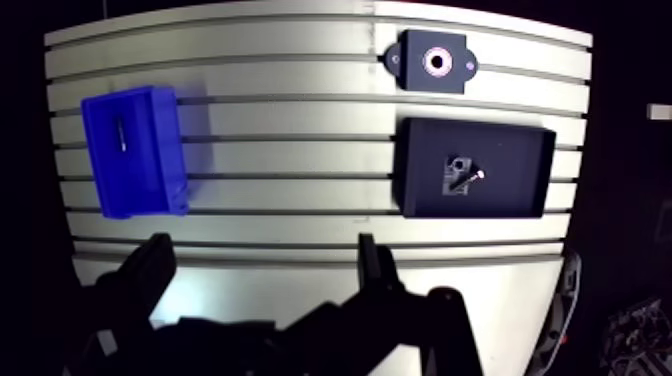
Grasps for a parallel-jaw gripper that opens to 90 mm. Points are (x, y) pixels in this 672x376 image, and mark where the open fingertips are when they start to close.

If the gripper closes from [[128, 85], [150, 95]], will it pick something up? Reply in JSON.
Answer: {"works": false, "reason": "finger_hits_object"}

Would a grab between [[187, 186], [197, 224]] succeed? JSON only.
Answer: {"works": false, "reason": "slips"}

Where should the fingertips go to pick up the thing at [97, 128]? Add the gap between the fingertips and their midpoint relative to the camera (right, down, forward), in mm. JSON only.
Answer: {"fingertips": [[154, 174], [193, 175]], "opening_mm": 53, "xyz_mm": [-192, -28, 438]}

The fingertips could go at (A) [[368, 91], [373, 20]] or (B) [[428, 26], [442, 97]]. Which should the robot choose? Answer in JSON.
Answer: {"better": "B", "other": "misses"}

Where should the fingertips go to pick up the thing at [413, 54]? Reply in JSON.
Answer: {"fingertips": [[423, 97], [424, 25]]}

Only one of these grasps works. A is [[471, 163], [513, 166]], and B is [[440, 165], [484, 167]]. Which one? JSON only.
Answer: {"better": "B", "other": "slips"}

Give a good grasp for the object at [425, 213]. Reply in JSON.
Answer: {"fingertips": [[432, 158], [490, 174]]}

